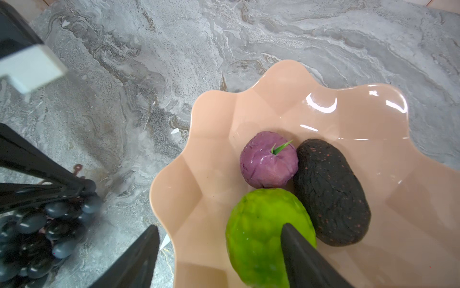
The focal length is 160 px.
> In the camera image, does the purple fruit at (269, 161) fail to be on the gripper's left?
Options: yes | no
yes
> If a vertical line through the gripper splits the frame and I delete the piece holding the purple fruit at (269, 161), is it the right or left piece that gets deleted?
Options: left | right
right
